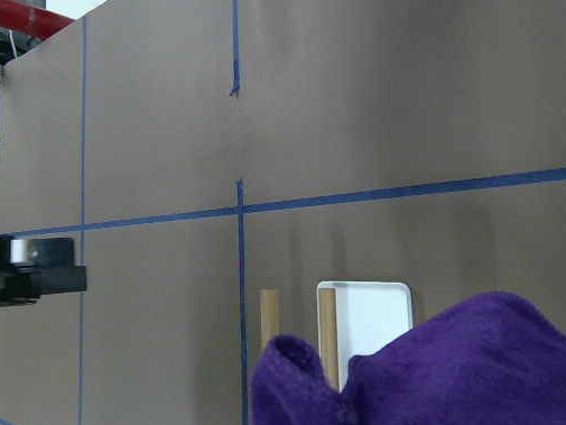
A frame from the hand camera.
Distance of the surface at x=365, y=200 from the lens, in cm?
About 54.8 centimetres
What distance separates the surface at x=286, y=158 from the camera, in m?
About 0.621 metres
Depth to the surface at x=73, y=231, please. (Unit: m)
About 0.956 metres
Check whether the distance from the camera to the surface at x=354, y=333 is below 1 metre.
Yes
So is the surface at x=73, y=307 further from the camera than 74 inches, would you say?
No
